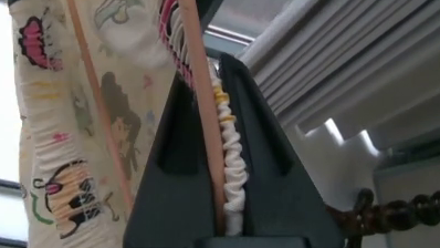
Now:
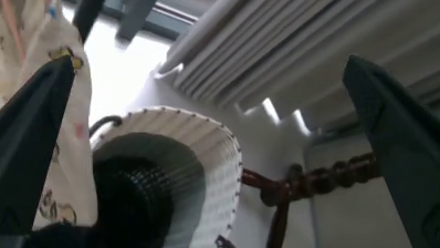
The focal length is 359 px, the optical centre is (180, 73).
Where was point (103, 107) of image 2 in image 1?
hidden
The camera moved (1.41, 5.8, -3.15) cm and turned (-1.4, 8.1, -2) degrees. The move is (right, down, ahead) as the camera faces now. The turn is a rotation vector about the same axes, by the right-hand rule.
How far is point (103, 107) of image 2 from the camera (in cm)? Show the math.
Match in image 1: hidden, so can't triangulate
Estimated depth ~ 123.3 cm
